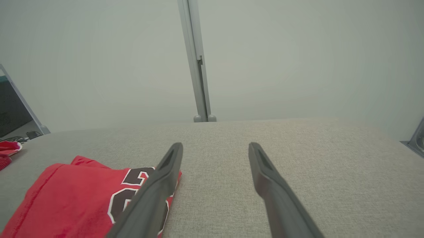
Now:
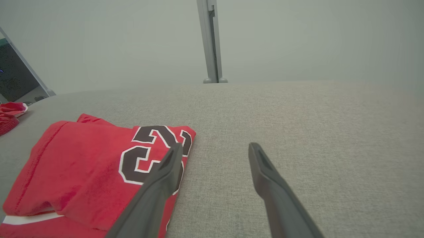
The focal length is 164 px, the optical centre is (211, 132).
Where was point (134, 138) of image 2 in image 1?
[124, 180]
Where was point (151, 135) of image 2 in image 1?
[139, 177]
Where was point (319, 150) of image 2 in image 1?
[291, 186]
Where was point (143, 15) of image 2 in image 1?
[139, 62]
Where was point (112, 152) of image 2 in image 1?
[103, 194]
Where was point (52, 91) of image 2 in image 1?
[46, 127]
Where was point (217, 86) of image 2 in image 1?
[204, 126]
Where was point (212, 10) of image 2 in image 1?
[200, 59]
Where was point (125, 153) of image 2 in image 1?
[115, 195]
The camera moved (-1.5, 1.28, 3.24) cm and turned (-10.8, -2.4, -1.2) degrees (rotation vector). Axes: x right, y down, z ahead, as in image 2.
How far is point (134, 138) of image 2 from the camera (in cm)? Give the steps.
Same point in image 1: (124, 180)
Lens distortion: small
With the camera's turn undone = (124, 180) rotated by (10.8, 2.4, 1.2) degrees = (135, 146)
Disparity in y = 146 - 138 = 8 px, too small to triangulate
Depth by eye: about 19.8 cm
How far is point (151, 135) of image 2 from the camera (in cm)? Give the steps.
Same point in image 1: (139, 177)
Lens distortion: small
With the camera's turn undone = (139, 177) rotated by (10.8, 2.4, 1.2) degrees = (149, 143)
Disparity in y = 143 - 135 = 8 px, too small to triangulate
Depth by eye: about 20.5 cm
